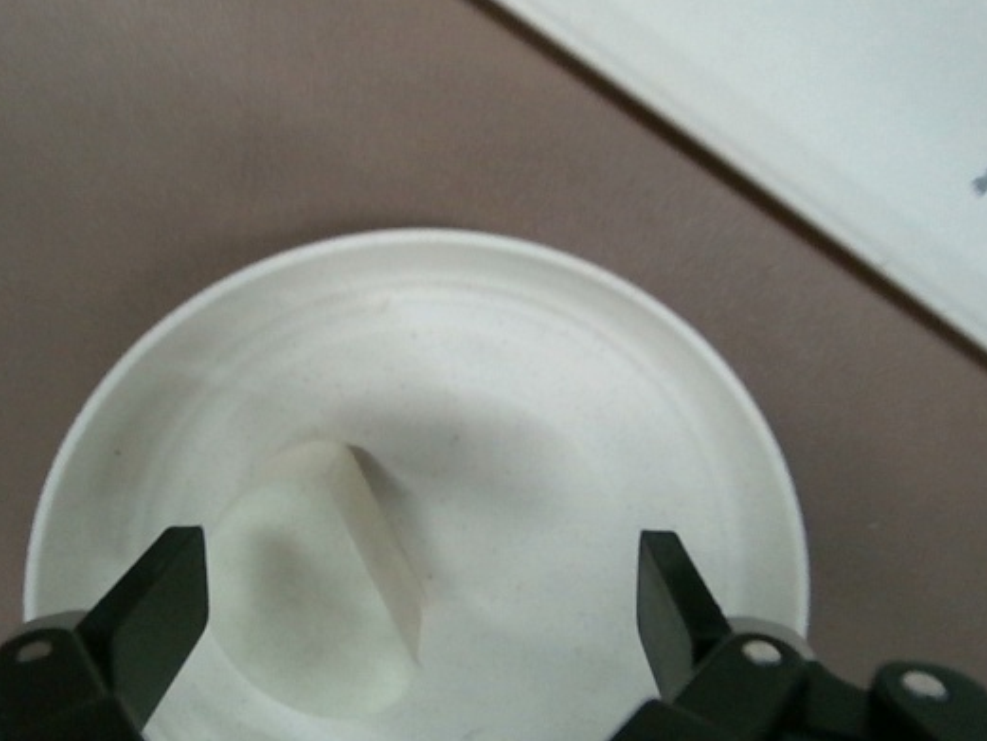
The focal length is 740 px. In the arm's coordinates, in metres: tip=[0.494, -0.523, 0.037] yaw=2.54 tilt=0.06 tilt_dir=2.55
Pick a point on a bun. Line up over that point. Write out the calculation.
Bun: at (330, 580)
Spot straight below the gripper: (422, 509)
Gap right in the picture ≈ -0.020 m
Gap up in the picture ≈ -0.001 m
Picture right, in the arm's axes = (cos(yaw), sin(yaw)) = (cos(2.54), sin(2.54)) = (-0.824, 0.566)
Picture up, in the arm's axes = (-sin(yaw), cos(yaw)) = (-0.566, -0.824)
Move = gap right * picture right + gap up * picture up = -0.020 * (-0.824, 0.566) + (-0.001) * (-0.566, -0.824) = (0.017, -0.010) m
Target = tip + move = (0.494, -0.523) + (0.017, -0.010) = (0.511, -0.533) m
Distance to move = sqrt(0.017^2 + (-0.010)^2) = 0.01972 m
Lined up already (within 0.02 m)? 0.01972 < 0.02, so yes
